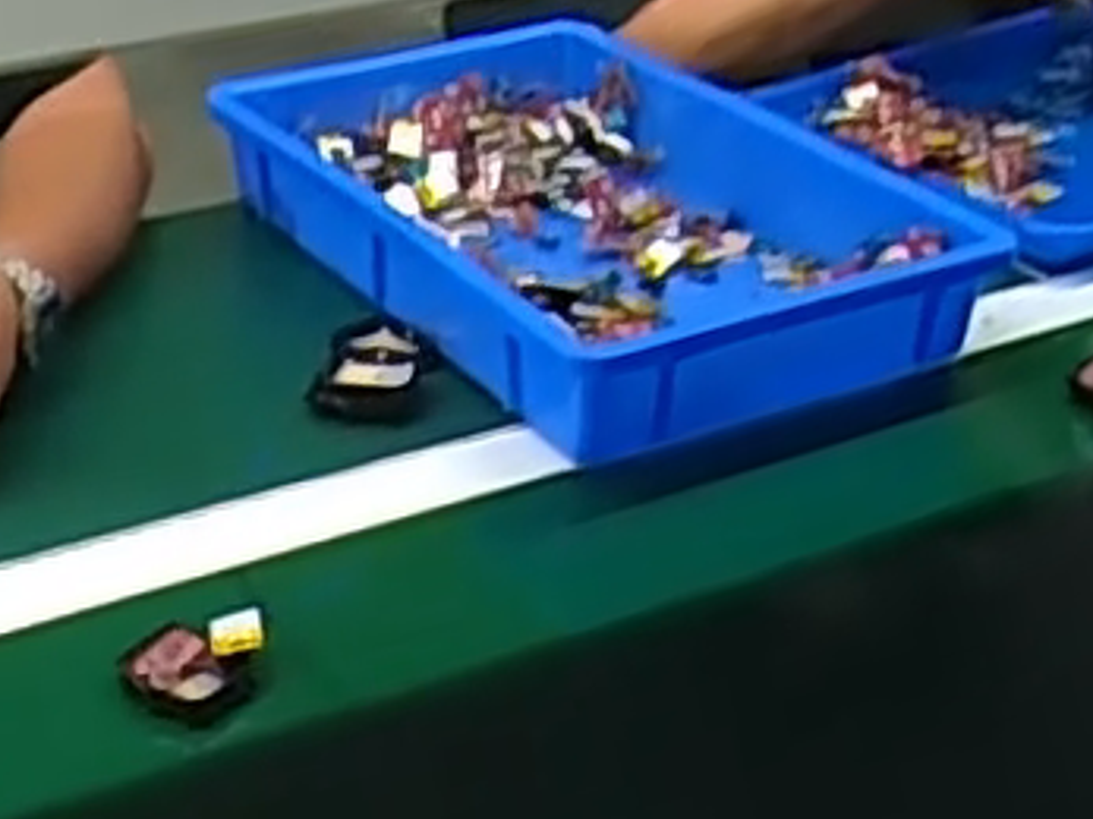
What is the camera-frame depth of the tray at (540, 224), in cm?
97.4
